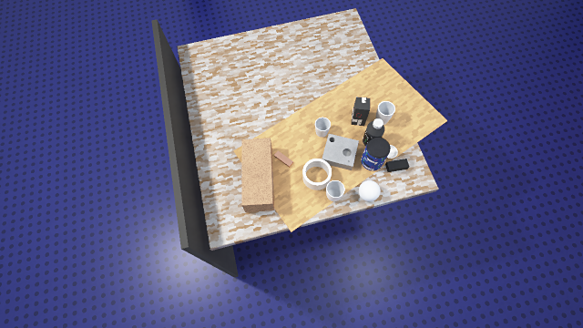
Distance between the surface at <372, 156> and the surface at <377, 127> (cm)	9.7
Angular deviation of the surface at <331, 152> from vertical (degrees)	90
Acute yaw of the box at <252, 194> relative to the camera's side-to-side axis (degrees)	87
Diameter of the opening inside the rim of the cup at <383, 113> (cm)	5.2
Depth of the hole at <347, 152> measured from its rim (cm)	1.6
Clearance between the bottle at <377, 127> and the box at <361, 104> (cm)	3.1
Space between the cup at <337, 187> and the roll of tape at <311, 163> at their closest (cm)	0.9
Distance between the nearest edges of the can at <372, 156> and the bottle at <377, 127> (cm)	1.2
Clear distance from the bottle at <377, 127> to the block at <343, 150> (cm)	2.2
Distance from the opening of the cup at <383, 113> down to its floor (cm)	7.4
